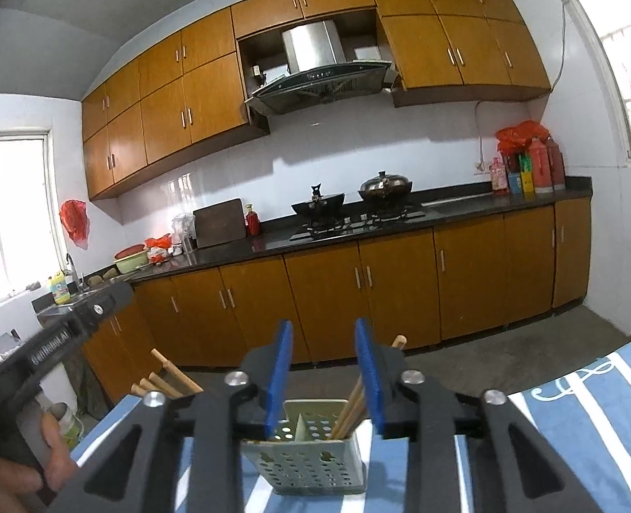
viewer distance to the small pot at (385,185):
1455 mm
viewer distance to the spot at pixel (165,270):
1592 mm
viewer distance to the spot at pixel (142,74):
1439 mm
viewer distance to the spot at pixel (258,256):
1439 mm
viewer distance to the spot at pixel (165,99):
1478 mm
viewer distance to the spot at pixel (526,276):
1250 mm
